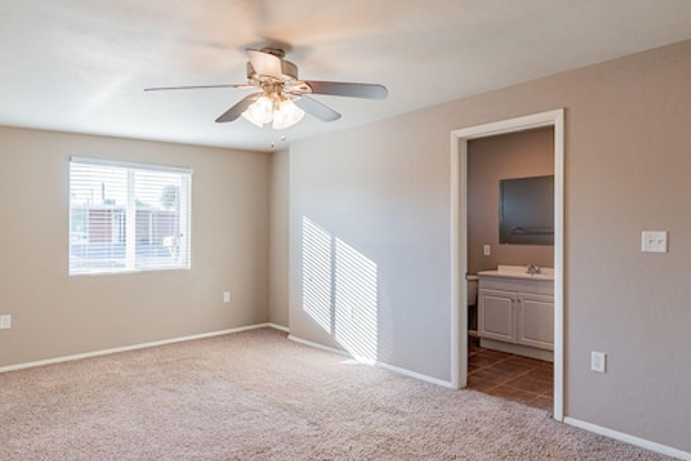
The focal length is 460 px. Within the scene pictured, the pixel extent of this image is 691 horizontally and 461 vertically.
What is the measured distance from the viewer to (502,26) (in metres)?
2.38

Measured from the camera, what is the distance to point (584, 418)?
298 cm

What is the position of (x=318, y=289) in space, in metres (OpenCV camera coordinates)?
(-0.29, 0.68, 5.30)

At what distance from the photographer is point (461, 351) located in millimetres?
3806

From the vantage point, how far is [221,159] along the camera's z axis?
603 centimetres

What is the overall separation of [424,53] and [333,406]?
2.57 metres

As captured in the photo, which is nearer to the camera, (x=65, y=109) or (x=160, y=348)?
(x=65, y=109)

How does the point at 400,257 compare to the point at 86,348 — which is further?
the point at 86,348

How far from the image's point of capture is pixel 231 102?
3782mm

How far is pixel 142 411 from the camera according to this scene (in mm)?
3497

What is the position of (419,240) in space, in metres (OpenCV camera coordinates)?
(0.68, 0.09, 4.09)

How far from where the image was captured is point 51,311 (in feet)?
16.0

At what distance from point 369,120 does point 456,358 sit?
7.74 ft

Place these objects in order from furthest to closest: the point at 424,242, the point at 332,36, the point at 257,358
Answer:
the point at 257,358 > the point at 424,242 > the point at 332,36

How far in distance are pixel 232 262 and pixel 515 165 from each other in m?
3.76

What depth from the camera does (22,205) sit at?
474 cm

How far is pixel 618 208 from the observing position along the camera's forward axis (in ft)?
9.24

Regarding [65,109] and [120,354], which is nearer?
[65,109]

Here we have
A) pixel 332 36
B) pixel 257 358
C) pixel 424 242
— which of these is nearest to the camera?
pixel 332 36

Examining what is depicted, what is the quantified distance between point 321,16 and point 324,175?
9.56 feet

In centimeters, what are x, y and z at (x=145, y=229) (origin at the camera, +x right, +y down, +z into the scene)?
(-232, -1, 550)

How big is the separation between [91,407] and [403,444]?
7.85 ft

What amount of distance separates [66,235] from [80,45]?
9.51 feet
